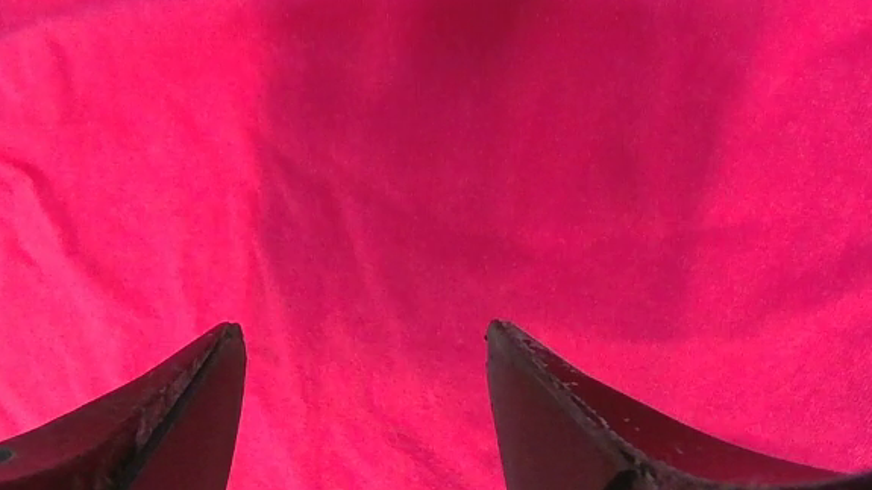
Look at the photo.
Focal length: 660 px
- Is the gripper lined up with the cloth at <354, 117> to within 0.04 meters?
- Yep
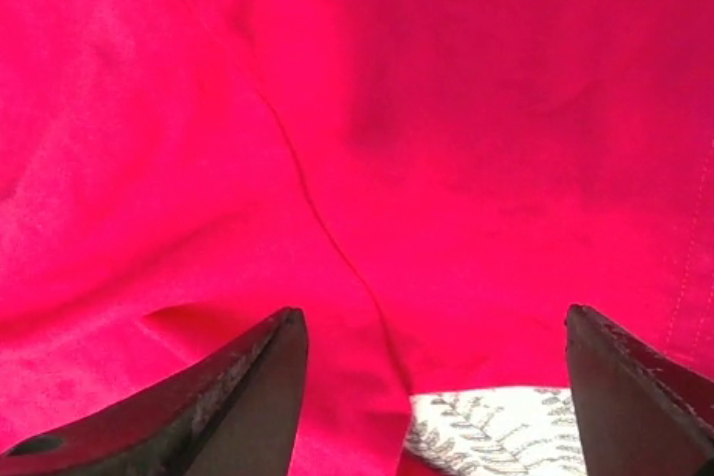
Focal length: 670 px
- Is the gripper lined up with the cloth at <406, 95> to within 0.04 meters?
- Yep
